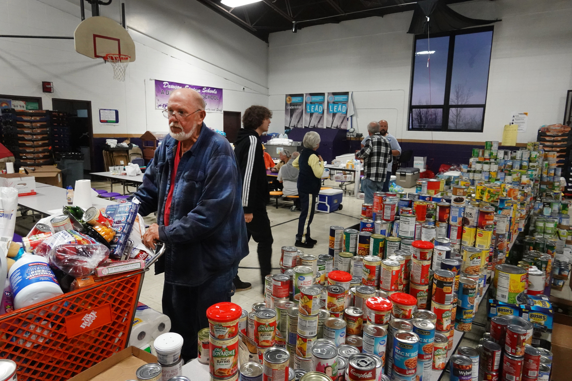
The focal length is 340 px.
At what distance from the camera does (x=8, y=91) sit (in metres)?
7.41

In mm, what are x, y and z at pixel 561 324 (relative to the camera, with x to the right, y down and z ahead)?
(1917, 929, 2350)

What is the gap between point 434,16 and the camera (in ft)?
31.0

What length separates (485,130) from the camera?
33.6 feet

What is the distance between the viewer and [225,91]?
1270 cm

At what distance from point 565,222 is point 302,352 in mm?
4637

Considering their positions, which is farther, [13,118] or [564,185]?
[13,118]

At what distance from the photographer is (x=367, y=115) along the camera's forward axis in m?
12.1

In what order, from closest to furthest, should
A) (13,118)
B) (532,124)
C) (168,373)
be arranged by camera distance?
1. (168,373)
2. (13,118)
3. (532,124)

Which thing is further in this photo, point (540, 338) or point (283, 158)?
point (283, 158)

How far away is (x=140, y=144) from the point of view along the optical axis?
10.2 metres

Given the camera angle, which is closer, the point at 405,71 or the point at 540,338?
the point at 540,338

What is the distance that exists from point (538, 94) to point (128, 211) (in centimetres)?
1132

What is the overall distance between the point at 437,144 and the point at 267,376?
11.3 meters

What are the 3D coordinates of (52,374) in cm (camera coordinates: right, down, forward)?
(-72, 57, 104)

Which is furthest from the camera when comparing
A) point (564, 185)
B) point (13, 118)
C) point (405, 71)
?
point (405, 71)

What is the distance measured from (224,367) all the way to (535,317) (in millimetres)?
1945

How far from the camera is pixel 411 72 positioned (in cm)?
1120

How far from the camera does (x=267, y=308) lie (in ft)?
4.30

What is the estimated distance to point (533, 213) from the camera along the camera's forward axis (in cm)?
444

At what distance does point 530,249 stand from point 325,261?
2.92 meters

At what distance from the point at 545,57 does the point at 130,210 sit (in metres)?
11.6

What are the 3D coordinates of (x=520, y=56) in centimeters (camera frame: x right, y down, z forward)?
(663, -378, 955)
